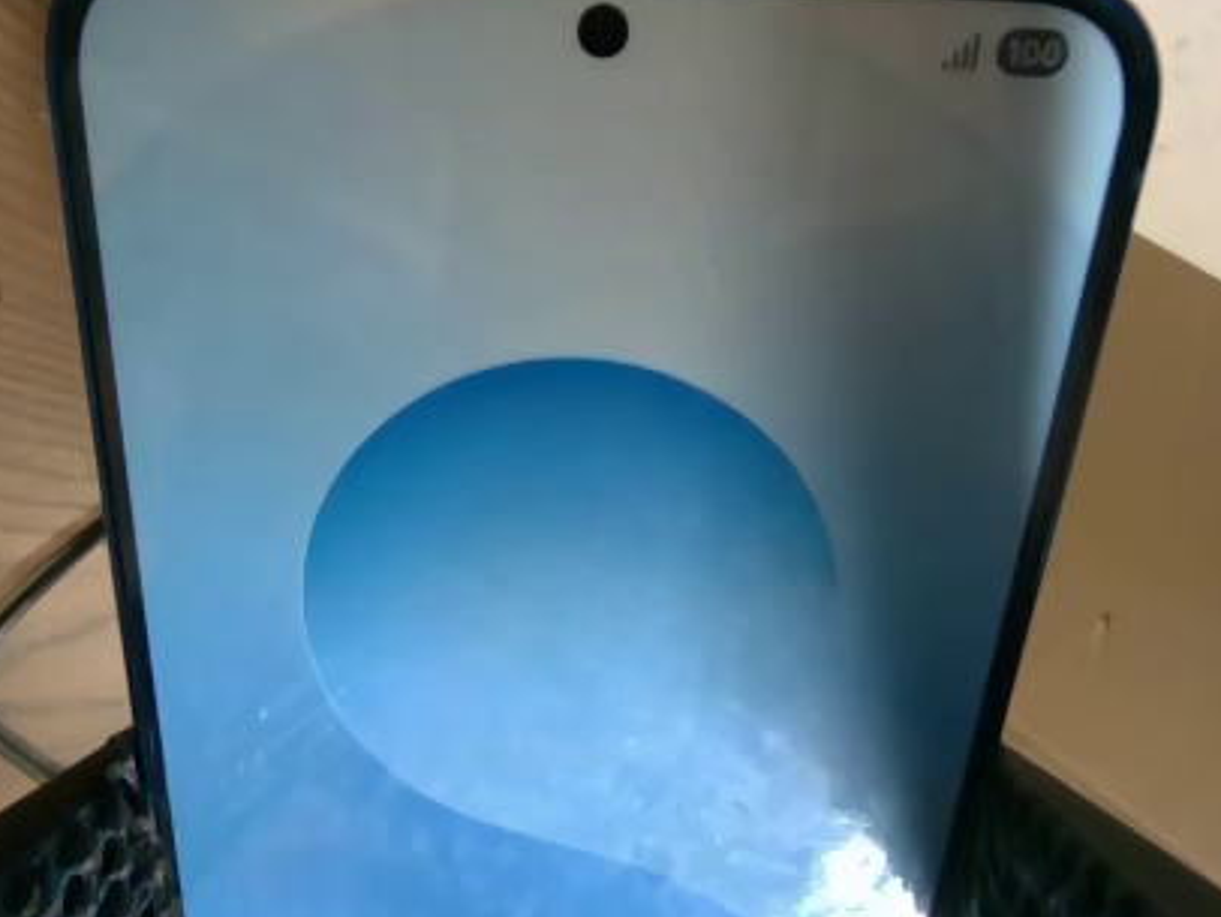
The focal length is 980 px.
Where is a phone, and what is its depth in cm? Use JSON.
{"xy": [599, 242], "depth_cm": 7.1}
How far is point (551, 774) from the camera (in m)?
0.09
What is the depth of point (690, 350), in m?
0.07
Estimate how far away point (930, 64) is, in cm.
6.6
